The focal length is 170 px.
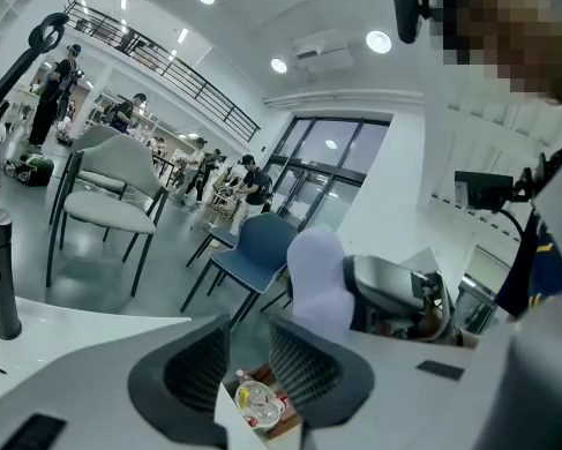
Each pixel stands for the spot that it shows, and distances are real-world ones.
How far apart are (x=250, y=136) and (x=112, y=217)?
633.4cm

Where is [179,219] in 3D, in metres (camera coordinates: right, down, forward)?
(-1.592, -0.091, 2.451)

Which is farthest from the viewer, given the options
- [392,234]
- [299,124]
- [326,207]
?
[299,124]

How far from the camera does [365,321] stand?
0.378 ft

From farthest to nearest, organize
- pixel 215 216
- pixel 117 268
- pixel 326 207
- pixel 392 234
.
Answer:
1. pixel 326 207
2. pixel 215 216
3. pixel 392 234
4. pixel 117 268

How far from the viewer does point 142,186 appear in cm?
80.3

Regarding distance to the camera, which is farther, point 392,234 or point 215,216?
point 215,216

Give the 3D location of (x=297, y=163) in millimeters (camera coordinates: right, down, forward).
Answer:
(504, -1821, 5061)

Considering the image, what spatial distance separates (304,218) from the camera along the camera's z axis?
4.41 meters

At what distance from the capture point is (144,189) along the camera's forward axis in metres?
0.81

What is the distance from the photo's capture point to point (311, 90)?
480.3 cm

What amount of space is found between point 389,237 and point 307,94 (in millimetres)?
4648

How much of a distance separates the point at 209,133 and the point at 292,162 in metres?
2.89

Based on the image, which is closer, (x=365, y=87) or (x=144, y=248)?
(x=144, y=248)

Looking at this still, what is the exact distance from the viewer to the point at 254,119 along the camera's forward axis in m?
5.78

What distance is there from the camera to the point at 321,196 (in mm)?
4326

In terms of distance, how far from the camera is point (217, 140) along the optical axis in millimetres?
5397

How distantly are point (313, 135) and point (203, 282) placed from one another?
526.5cm

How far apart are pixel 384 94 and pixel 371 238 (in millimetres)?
3508

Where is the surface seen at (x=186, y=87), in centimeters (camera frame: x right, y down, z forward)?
(-258.8, -412.5, 385.8)

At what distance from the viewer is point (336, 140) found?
4.63 metres

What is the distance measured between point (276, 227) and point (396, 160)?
336.7 centimetres

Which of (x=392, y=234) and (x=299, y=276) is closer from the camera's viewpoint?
(x=299, y=276)
